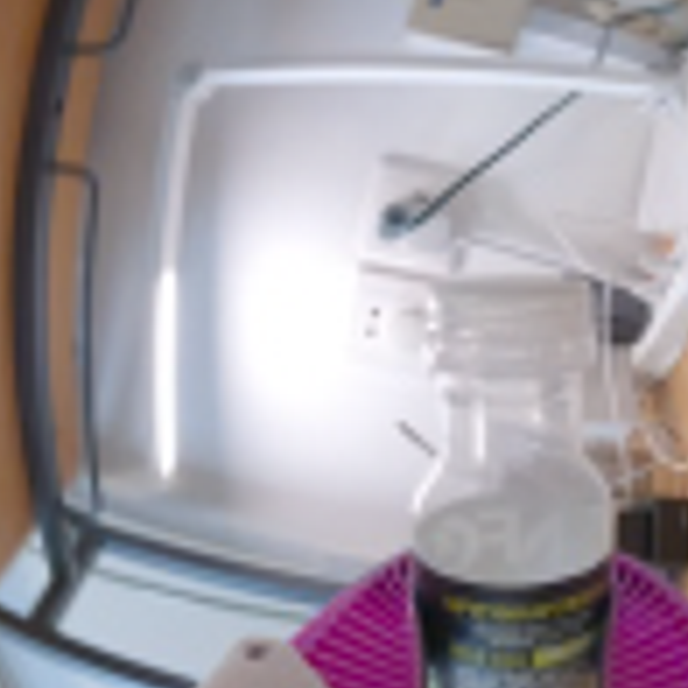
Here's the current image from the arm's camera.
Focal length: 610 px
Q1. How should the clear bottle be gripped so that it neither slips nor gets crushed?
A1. Firmly but gently around its body

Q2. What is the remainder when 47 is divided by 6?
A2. The remainder is 5.

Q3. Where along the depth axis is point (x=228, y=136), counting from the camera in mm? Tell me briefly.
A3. The estimated depth of point (x=228, y=136) from the camera is 503 millimetres.

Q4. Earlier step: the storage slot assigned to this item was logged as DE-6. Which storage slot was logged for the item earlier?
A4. Slot DE-6

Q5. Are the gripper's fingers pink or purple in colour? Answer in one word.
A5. Yes

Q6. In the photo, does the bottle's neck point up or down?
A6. The bottle's neck points up.

